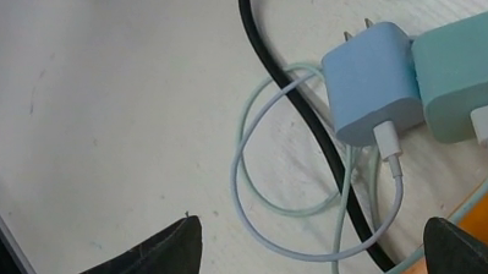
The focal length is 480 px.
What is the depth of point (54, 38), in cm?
39.5
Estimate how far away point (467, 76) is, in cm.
17.5
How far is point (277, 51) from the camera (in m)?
0.276
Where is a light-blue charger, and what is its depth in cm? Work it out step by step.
Location: (371, 88)
Edges: (362, 30), (379, 124)
Apparent size = √((379 - 362)² + (124 - 30)²) = 96 px
Physical size ≈ 4.4 cm
Distance from the camera = focal length · physical size / apparent size = 480 · 4.4 / 96 = 22.0 cm
